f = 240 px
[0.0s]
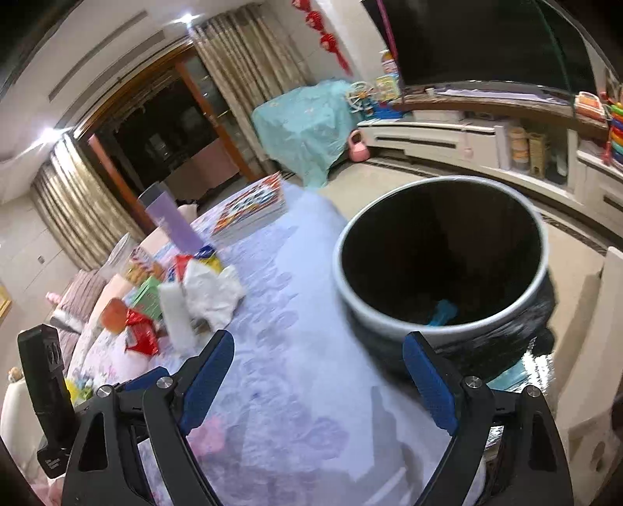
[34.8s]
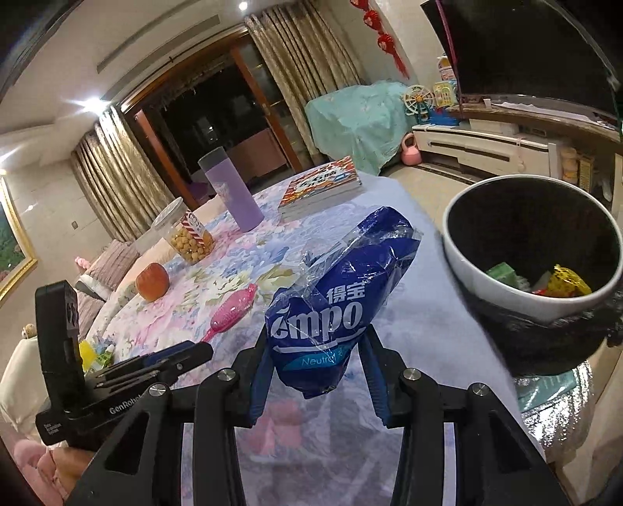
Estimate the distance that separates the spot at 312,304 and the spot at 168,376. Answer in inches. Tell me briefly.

About 4.9 inches apart.

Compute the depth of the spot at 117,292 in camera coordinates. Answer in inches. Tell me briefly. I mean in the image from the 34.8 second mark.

About 58.2 inches.

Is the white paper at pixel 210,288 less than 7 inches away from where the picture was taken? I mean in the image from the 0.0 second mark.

no

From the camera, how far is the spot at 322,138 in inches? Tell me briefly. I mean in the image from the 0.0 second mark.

Around 65.3 inches.

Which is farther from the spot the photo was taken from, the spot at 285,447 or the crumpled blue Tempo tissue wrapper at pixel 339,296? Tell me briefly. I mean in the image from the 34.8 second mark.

the spot at 285,447

